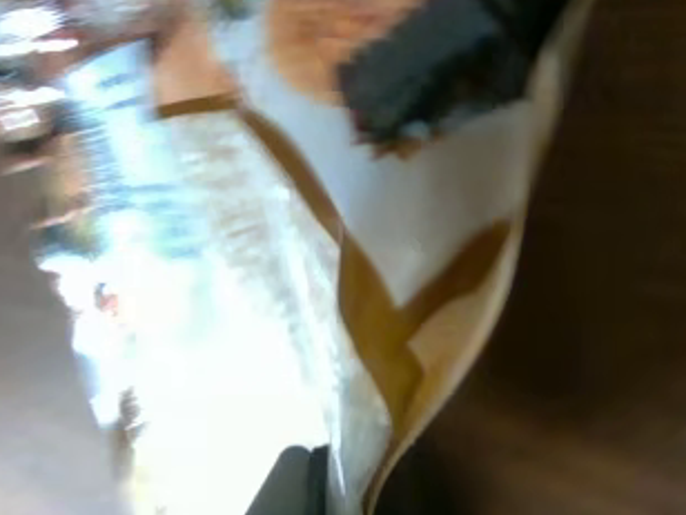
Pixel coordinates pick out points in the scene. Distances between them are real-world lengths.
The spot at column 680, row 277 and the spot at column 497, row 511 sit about 5.2 cm from each other.
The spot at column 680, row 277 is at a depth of 8.8 cm.
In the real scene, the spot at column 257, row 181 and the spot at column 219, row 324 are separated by 3.4 cm, point to point.
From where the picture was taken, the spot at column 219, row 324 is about 14.1 cm away.
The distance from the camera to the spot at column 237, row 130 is 12.0 cm.
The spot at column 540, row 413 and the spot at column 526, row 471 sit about 1.1 cm from each other.
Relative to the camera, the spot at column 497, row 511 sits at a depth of 11.9 cm.
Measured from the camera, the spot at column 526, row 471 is 11.3 cm away.
